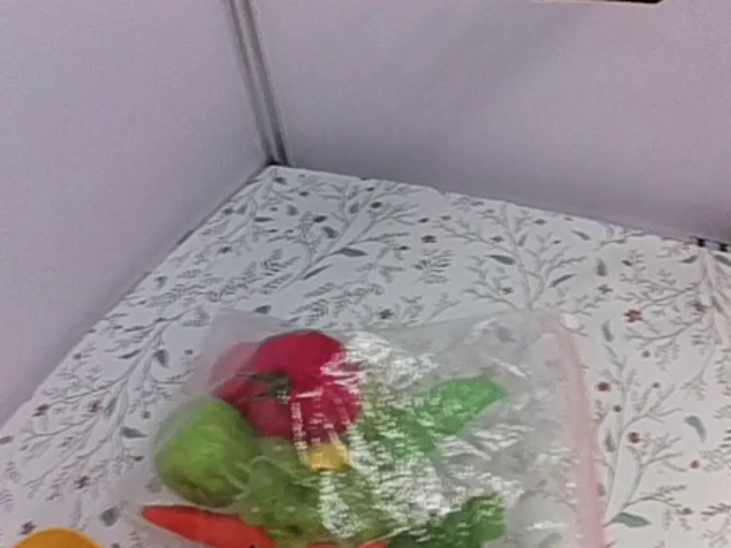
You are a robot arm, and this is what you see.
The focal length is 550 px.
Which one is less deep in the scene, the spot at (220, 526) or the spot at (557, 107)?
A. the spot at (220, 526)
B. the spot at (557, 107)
A. the spot at (220, 526)
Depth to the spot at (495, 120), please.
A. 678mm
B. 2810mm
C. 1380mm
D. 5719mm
A. 678mm
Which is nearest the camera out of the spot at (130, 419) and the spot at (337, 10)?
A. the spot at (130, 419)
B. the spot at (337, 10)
A. the spot at (130, 419)
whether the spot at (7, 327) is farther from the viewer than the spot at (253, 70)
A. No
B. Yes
A. No
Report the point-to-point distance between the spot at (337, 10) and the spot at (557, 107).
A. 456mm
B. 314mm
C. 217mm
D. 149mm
B. 314mm
